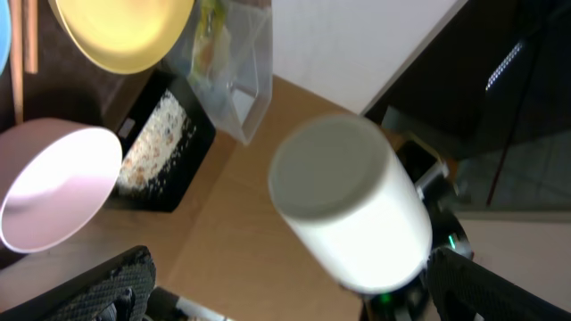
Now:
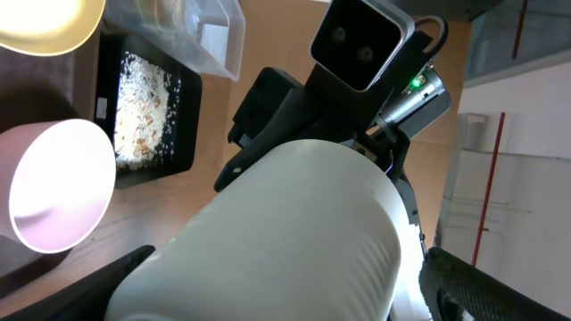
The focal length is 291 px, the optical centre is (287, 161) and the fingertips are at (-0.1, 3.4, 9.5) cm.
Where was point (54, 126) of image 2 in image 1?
[85, 128]
